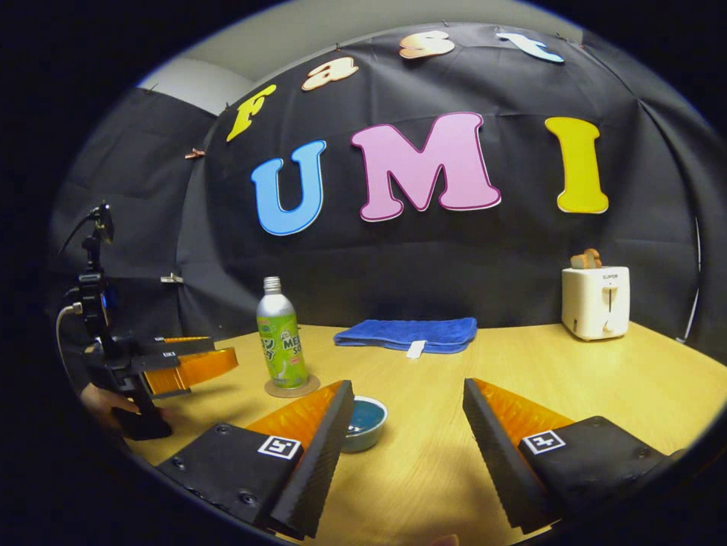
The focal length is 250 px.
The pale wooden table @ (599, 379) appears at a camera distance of 0.187 meters.
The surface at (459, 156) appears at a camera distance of 0.554 meters.
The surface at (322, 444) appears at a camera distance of 0.073 meters.
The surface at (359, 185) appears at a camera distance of 0.723 meters.
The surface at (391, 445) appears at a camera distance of 0.204 meters.
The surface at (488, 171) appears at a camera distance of 0.527 meters.
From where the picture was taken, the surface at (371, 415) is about 0.214 meters away.
